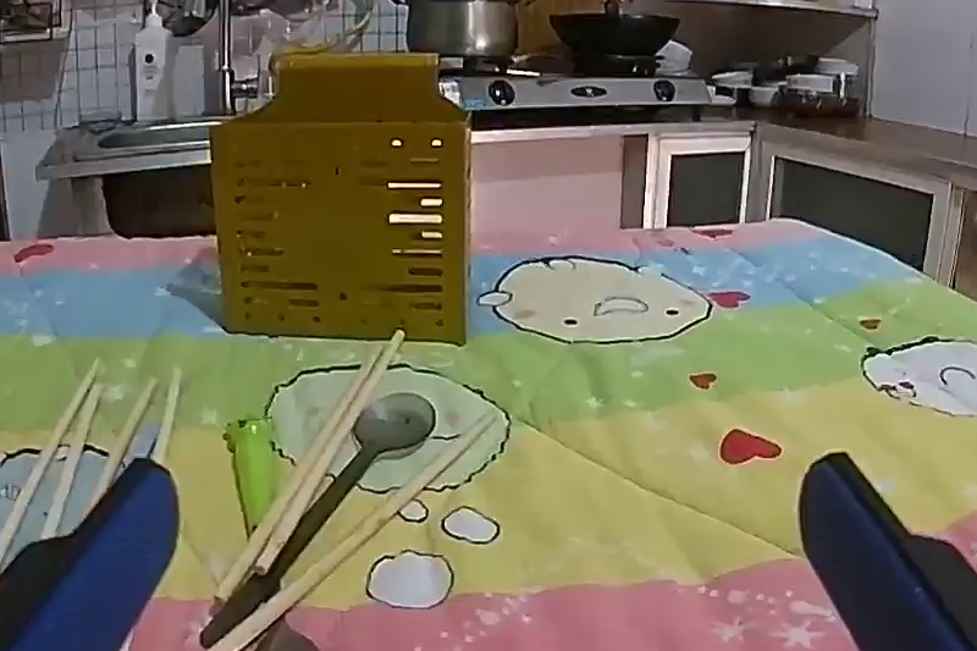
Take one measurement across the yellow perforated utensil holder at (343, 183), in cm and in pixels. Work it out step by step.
Physical size ≈ 15.1 cm
Edge pixels: (214, 194), (468, 199)
Size in pixels = √((468 - 214)² + (199 - 194)²) = 254 px
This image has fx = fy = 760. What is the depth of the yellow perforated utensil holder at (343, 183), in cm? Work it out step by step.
Distance from the camera = focal length · physical size / size in pixels = 760 · 15.1 / 254 = 45.2 cm
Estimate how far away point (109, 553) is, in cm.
8.0
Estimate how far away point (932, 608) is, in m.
0.064
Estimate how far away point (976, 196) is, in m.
1.232
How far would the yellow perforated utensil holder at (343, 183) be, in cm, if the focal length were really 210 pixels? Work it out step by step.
Distance from the camera = focal length · physical size / size in pixels = 210 · 15.1 / 254 = 12.5 cm
